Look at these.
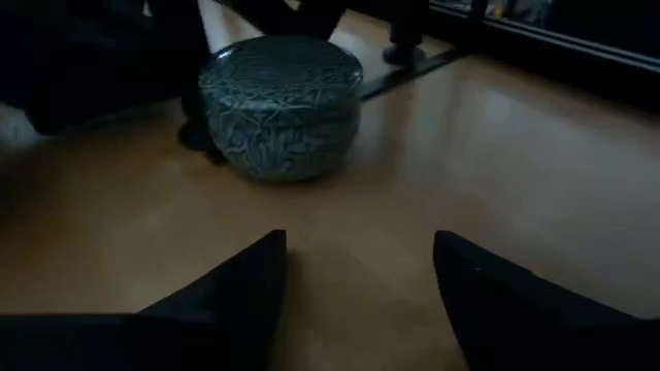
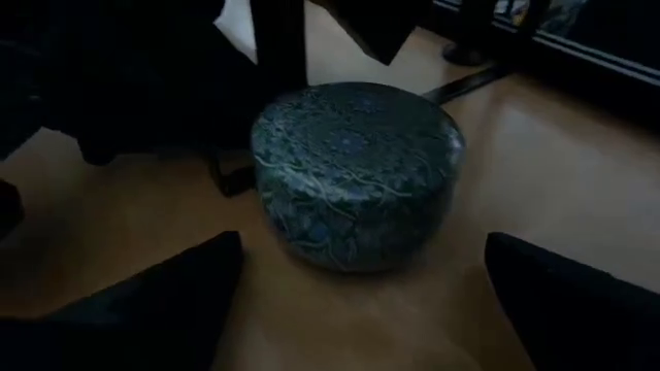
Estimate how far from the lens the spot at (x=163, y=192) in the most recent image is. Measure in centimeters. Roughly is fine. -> Its depth is about 14 cm.
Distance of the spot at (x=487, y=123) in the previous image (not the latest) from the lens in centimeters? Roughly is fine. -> Roughly 18 cm from the viewpoint.
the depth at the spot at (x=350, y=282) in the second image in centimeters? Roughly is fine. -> 11 cm from the camera.
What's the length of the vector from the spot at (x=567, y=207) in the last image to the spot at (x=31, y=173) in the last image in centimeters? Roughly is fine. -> It comes to 22 cm.
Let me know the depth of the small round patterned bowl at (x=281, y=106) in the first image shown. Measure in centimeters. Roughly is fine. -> It's roughly 11 cm from the lens.
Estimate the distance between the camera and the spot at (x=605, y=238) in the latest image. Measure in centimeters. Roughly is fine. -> 12 cm or so.
